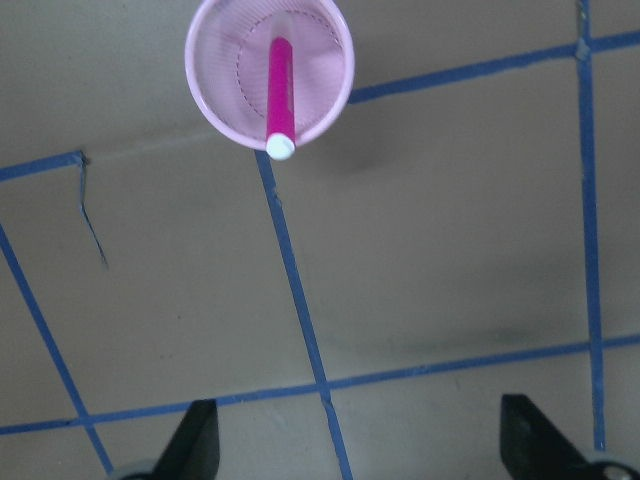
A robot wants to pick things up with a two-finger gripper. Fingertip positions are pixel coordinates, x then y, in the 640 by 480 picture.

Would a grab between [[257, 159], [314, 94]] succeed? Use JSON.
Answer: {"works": false, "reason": "blocked"}

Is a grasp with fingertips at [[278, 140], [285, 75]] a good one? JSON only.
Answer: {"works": false, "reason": "finger_hits_object"}

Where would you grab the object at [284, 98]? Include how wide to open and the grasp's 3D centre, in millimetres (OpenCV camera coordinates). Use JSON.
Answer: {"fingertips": [[251, 112], [313, 104]], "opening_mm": 36, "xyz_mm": [-22, -74, 263]}

